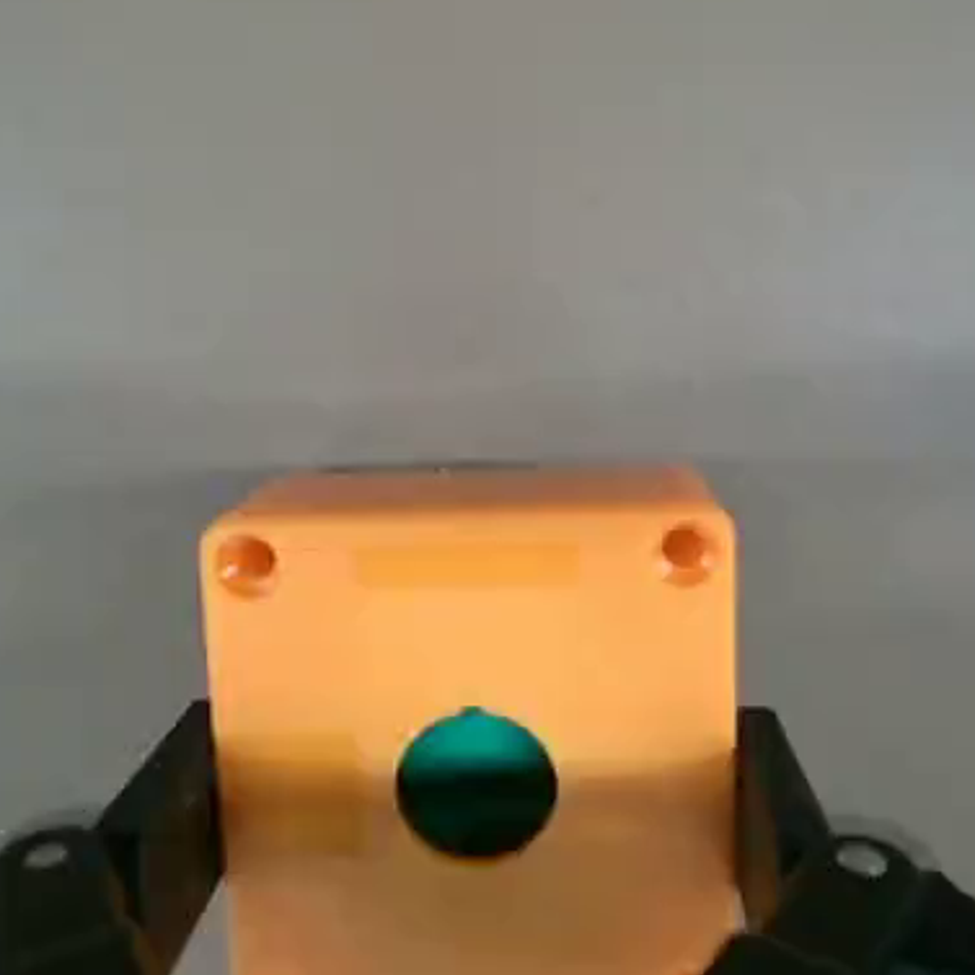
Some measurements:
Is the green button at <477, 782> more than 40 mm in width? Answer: no
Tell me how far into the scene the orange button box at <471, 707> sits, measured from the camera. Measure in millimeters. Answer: I'd say 134 mm.
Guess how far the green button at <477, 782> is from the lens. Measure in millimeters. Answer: Approximately 137 mm.
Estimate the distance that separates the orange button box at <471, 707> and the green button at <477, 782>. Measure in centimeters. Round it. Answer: It comes to 1 cm.
